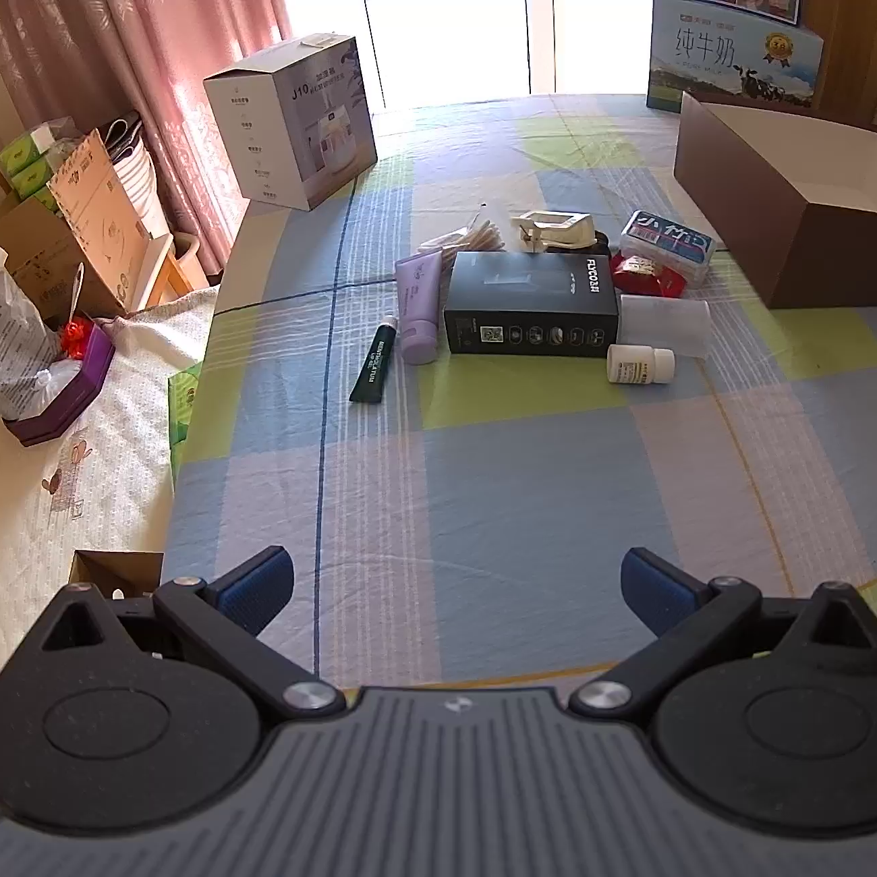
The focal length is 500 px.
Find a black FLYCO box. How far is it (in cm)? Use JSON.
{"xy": [510, 303], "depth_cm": 35.3}
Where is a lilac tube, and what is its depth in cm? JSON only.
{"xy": [417, 272], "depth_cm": 40.6}
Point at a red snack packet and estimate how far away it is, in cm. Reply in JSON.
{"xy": [637, 275], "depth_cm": 39.6}
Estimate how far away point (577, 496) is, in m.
0.31
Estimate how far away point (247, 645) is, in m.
0.07
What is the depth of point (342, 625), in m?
0.28
